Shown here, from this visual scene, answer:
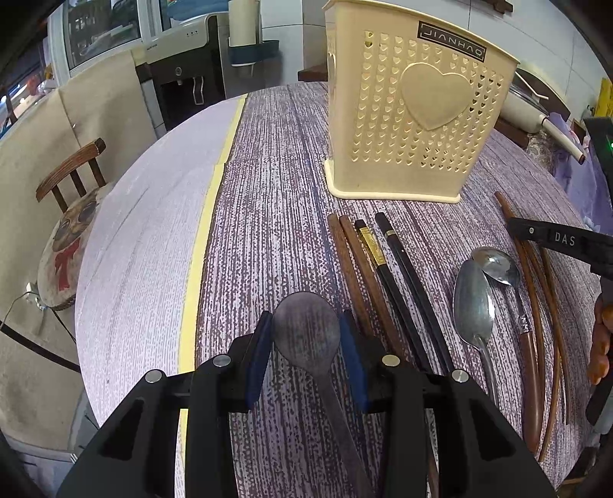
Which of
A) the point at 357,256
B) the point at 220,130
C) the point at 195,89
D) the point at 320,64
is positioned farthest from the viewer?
the point at 320,64

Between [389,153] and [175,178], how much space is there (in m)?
0.210

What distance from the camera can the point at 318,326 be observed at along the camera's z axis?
114mm

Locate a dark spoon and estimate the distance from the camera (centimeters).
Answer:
(306,344), 11.2 centimeters

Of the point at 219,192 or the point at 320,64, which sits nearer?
the point at 219,192

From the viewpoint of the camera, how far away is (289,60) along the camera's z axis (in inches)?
24.03

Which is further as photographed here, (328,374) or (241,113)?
(241,113)

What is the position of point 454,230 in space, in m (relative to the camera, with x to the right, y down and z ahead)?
(0.123, -0.022, 0.167)

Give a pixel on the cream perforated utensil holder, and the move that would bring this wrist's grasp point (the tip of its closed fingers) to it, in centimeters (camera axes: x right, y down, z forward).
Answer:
[414,114], offset (7.1, -12.9, -0.8)

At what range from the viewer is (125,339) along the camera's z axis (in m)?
0.114

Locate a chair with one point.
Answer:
[72,179]

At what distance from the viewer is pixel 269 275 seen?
0.476ft

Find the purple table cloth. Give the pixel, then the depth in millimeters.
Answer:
(276, 214), 175 millimeters

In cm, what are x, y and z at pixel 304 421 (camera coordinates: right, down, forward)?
(-0.1, 8.1, 9.6)

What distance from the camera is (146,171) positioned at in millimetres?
229

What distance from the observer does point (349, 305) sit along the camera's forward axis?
13.3cm

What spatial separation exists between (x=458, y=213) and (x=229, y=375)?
21.5 centimetres

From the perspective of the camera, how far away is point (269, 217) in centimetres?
17.4

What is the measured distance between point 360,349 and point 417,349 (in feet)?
0.170

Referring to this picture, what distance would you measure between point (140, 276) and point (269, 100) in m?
0.359

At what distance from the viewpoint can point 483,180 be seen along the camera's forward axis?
8.47 inches
